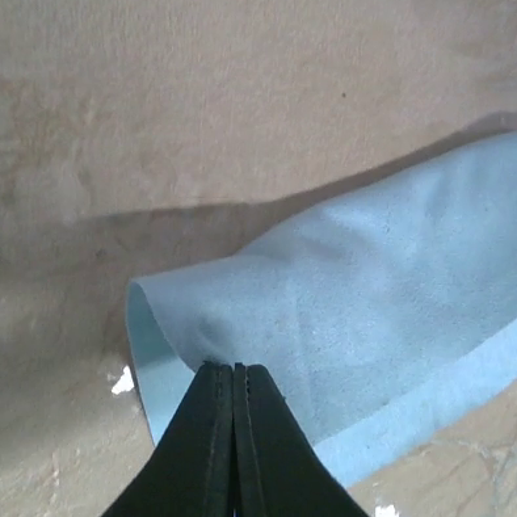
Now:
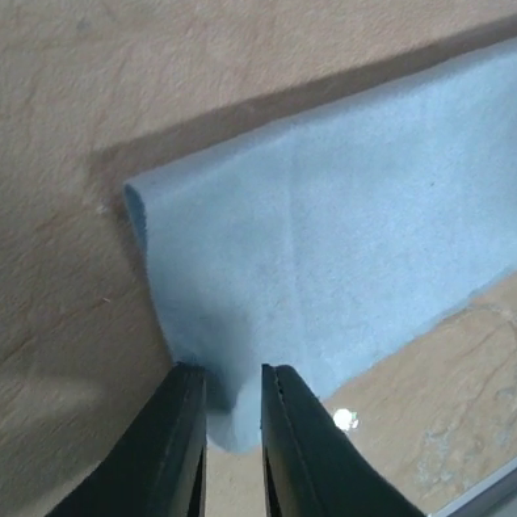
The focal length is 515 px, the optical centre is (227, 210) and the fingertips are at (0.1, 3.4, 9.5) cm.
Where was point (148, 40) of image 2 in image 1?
[148, 256]
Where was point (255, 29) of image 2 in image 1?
[229, 239]
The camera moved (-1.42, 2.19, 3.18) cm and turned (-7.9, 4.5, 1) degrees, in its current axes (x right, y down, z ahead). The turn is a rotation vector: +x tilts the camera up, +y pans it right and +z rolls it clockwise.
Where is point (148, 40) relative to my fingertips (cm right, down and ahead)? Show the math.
In image 1: (148, 256)
Lens distortion: small
Without the rotation = (148, 256) rotated by (7.9, -4.5, -1) degrees = (106, 187)
Parallax in y = 187 - 40 = 147 px
Pixels from centre = 187 - 210 = -23 px
Depth = (focal length * move down - pixels from centre * move ahead) / parallax = (515 * 2.19 - (-23) * 3.18) / 147 = (1127.85 - (-73.14)) / 147 = 1200.99 / 147 = 8.2 cm
Right of the camera = (x - centre x) * depth / focal length = (148 - 227) * 8.2 / 515 = -1.3 cm
Down from the camera = (y - centre y) * depth / focal length = (40 - 210) * 8.2 / 515 = -2.7 cm
From the fingertips = (right, down, depth) - fingertips = (-1.3, -2.7, 8.2) - (0.1, 3.4, 9.5) = (-1.4, -6.1, -1.3) cm
Between the fingers? no
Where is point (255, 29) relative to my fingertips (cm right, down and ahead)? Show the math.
In image 1: (229, 239)
Lens distortion: small
Without the rotation = (229, 239) rotated by (7.9, -4.5, -1) degrees = (188, 168)
Parallax in y = 168 - 29 = 139 px
Pixels from centre = 168 - 210 = -42 px
Depth = (focal length * move down - pixels from centre * move ahead) / parallax = (515 * 2.19 - (-42) * 3.18) / 139 = (1127.85 - (-133.56)) / 139 = 1261.41 / 139 = 9.1 cm
Right of the camera = (x - centre x) * depth / focal length = (255 - 227) * 9.1 / 515 = 0.5 cm
Down from the camera = (y - centre y) * depth / focal length = (29 - 210) * 9.1 / 515 = -3.2 cm
From the fingertips = (right, down, depth) - fingertips = (0.5, -3.2, 9.1) - (0.1, 3.4, 9.5) = (0.4, -6.6, -0.4) cm
Between the fingers? no
